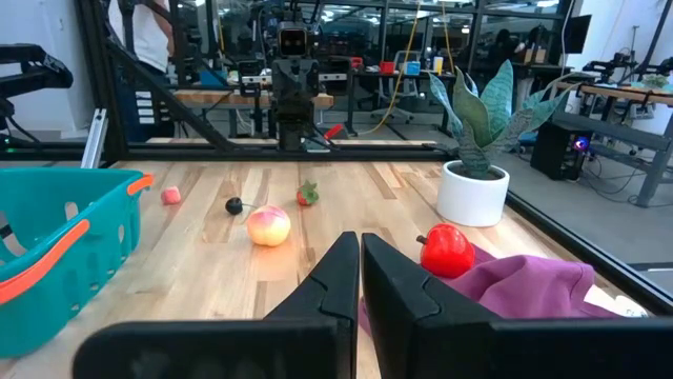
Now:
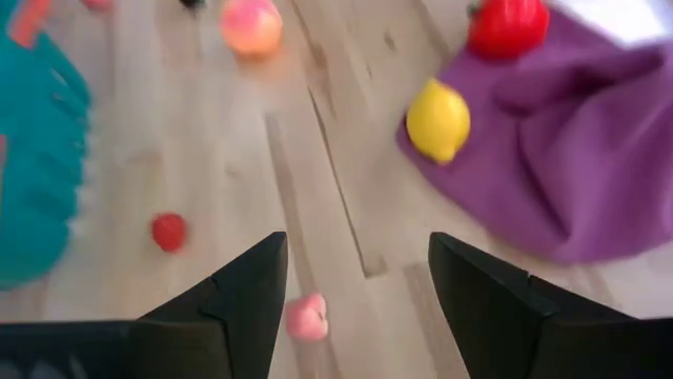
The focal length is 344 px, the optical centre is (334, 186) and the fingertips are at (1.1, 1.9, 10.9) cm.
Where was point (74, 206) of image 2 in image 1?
[77, 312]
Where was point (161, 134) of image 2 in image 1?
[174, 279]
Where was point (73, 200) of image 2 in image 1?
[81, 307]
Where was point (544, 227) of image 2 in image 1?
out of view
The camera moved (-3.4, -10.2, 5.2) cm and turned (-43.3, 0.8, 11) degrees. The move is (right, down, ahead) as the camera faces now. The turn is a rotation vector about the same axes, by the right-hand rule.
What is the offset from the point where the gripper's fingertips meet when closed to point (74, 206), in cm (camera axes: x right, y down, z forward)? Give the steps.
In image 1: (77, 312)
Lens distortion: small
Corrected for the turn = (77, 312) rotated by (43.3, -0.8, -11) degrees = (80, 89)
Shift in y = 89 - 206 = -117 px
Pixels from centre = 89 - 186 = -97 px
Depth = (focal length * move down - pixels from centre * move ahead) / shift = (344 * (-10.2) - (-97) * 5.2) / (-117) = (-3508.8 - (-504.4)) / (-117) = -3004.4 / (-117) = 25.7 cm
Right of the camera ~ -19.7 cm
Down from the camera ~ 1.5 cm
From the fingertips = (right, down, depth) - fingertips = (-19.7, 1.5, 25.7) - (1.1, 1.9, 10.9) = (-20.8, -0.4, 14.8) cm
If I closed now, would that point be between the fingertips? no
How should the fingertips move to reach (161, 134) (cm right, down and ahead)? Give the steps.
In image 1: (174, 279)
Lens distortion: small
Corrected for the turn = (174, 279) rotated by (43.3, -0.8, -11) degrees = (153, 38)
Shift in y = 38 - 134 = -96 px
Pixels from centre = 38 - 186 = -148 px
Depth = (focal length * move down - pixels from centre * move ahead) / shift = (344 * (-10.2) - (-148) * 5.2) / (-96) = (-3508.8 - (-769.6)) / (-96) = -2739.2 / (-96) = 28.5 cm
Right of the camera ~ -14.5 cm
Down from the camera ~ -4.4 cm
From the fingertips = (right, down, depth) - fingertips = (-14.5, -4.4, 28.5) - (1.1, 1.9, 10.9) = (-15.6, -6.3, 17.6) cm
If I closed now, would that point be between the fingertips? no
